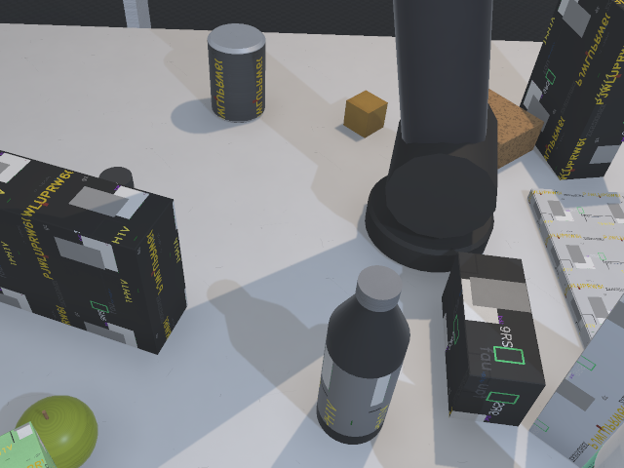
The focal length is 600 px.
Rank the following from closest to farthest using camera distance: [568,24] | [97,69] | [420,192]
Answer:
[420,192] < [568,24] < [97,69]

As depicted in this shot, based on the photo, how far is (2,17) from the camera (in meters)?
2.226

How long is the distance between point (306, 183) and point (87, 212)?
0.316m

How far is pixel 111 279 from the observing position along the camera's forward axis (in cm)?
48.9

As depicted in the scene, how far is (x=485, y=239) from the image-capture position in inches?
25.26

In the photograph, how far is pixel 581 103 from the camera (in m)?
0.715

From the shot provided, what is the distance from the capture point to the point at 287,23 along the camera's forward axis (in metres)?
2.331

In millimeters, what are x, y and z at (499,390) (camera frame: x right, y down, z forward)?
(153, 128, 488)

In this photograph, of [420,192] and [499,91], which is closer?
[420,192]

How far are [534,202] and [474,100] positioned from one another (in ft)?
0.780

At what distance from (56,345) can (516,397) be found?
41.1 centimetres

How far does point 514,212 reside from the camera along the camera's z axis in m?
0.724

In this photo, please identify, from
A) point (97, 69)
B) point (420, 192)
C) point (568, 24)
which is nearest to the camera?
point (420, 192)

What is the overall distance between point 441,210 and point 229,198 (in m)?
0.254

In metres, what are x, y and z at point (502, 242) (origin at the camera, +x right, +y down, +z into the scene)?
(0.219, 0.009, 0.686)

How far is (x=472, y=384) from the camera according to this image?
48.6 cm

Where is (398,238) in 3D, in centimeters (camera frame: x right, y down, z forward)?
(9.1, 0.5, 63.1)

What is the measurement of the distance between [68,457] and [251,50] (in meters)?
0.506

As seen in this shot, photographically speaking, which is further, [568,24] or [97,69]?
[97,69]

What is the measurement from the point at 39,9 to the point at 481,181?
225.6 centimetres

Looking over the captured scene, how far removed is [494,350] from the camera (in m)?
0.495

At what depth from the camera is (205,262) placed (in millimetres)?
636
